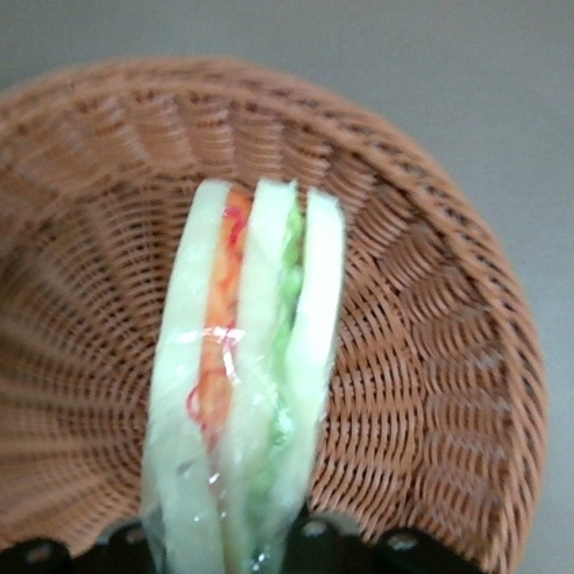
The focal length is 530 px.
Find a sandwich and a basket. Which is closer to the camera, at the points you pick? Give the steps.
Sandwich: at (250, 393), depth ≈ 12.5 cm
Basket: at (4, 338), depth ≈ 24.2 cm
Compare the depths: 12.5 < 24.2
Closer to the camera: sandwich
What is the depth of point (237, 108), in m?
0.20
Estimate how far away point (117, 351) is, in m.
0.25
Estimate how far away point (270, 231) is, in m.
0.14
